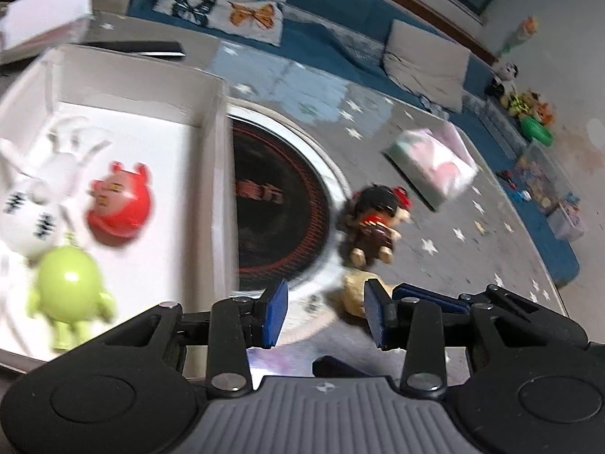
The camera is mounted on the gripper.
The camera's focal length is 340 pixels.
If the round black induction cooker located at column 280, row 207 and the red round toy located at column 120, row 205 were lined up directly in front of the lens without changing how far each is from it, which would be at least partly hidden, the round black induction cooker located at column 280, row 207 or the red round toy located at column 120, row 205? The round black induction cooker
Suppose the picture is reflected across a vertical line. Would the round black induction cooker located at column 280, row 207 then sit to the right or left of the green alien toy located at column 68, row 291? Left
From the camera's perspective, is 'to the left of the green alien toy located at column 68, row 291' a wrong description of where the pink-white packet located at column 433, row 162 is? Yes
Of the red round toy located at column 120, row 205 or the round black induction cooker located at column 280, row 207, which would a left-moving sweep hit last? The red round toy
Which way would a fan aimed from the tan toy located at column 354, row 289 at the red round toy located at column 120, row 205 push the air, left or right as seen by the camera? Left
